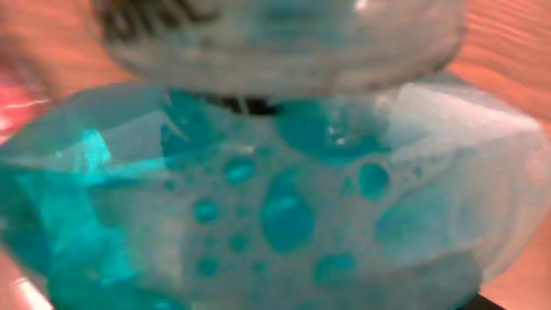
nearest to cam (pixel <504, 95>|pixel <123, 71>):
pixel <123, 71>
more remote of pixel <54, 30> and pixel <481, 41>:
pixel <481, 41>
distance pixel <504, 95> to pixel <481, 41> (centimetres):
5
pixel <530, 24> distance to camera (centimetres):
22
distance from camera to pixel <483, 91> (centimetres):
22
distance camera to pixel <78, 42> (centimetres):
15
